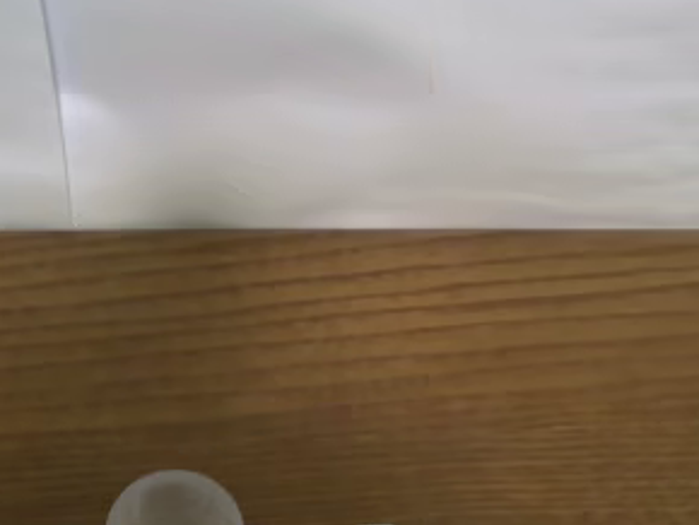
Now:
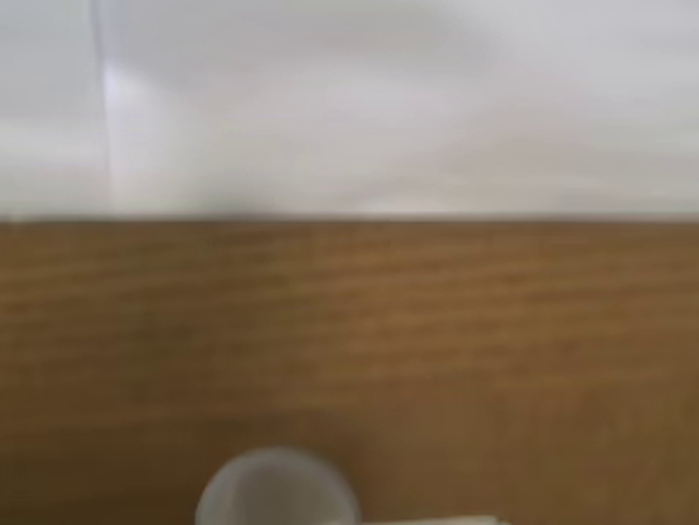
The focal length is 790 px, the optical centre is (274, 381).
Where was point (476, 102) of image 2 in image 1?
[415, 122]
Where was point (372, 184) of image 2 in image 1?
[321, 198]
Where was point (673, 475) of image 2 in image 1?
[600, 474]
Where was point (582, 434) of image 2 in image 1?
[515, 436]
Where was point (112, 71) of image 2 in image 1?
[68, 94]
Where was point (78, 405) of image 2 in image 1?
[37, 410]
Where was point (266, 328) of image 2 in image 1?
[218, 336]
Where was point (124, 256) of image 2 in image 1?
[83, 266]
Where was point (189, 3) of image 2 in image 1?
[139, 31]
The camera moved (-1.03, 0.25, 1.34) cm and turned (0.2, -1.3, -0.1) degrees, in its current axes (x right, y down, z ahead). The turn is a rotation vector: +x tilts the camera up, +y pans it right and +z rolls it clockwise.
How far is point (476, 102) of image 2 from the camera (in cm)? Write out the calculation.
Match in image 1: (415, 122)
Lens distortion: small
With the camera's turn undone = (415, 122) rotated by (-0.2, 1.3, 0.1) degrees = (434, 124)
Disparity in x = 434 - 476 = -42 px
Pixels from centre = 434 - 274 = 160 px
Depth = (focal length × move right - pixels from centre × move ahead) / disparity = (790 × (-1.03) - 160 × 1.34) / (-42) = (-813.7 - 214.4) / (-42) = -1028.1 / (-42) = 24.5 cm
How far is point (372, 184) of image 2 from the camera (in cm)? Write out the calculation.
Match in image 1: (321, 198)
Lens distortion: small
With the camera's turn undone = (321, 198) rotated by (-0.2, 1.3, 0.1) degrees = (339, 201)
Disparity in x = 339 - 372 = -33 px
Pixels from centre = 339 - 274 = 65 px
Depth = (focal length × move right - pixels from centre × move ahead) / disparity = (790 × (-1.03) - 65 × 1.34) / (-33) = (-813.7 - 87.1) / (-33) = -900.8 / (-33) = 27.3 cm
